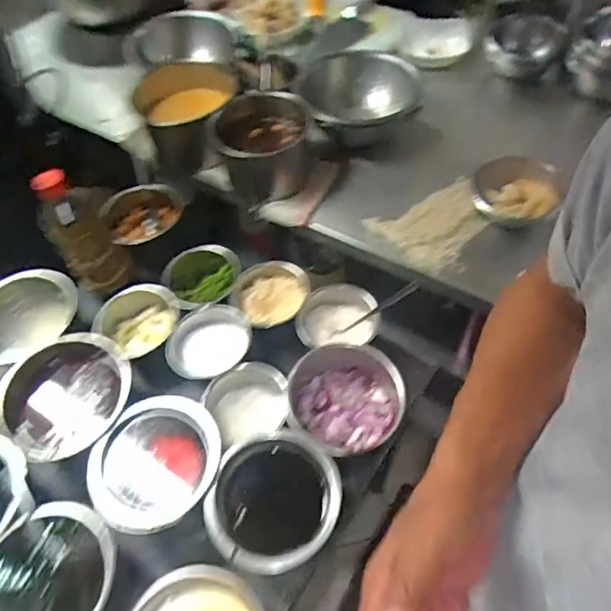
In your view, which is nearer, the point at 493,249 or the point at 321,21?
the point at 493,249

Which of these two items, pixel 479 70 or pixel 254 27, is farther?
pixel 254 27

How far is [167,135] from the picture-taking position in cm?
92.7

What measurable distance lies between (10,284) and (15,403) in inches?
7.80

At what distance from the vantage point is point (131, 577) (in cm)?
62.6

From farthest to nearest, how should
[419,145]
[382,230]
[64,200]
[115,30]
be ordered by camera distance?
[115,30], [419,145], [382,230], [64,200]

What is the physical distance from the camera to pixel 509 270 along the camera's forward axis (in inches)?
31.51

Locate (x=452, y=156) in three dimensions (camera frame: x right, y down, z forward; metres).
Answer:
(0.306, -0.312, 1.062)

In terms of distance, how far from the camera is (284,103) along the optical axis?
0.898 metres

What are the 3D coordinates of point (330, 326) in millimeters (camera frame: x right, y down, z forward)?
(39, 33, 796)

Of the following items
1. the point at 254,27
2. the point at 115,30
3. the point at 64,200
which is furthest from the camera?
the point at 115,30

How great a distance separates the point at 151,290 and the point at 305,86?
52.8 centimetres

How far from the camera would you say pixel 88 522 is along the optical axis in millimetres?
610

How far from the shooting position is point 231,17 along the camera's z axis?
117.0cm

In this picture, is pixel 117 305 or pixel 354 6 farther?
pixel 354 6

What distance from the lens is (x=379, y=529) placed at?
1.331 metres

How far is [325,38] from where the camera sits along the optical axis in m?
1.215

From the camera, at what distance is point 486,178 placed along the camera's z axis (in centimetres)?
84.8

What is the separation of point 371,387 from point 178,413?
28.8 cm

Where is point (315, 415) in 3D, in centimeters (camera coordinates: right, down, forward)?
(1.4, 15.8, 73.2)

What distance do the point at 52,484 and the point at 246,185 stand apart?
56.8 cm

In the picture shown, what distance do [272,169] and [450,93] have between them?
40.8cm

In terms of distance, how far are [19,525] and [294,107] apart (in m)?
0.746
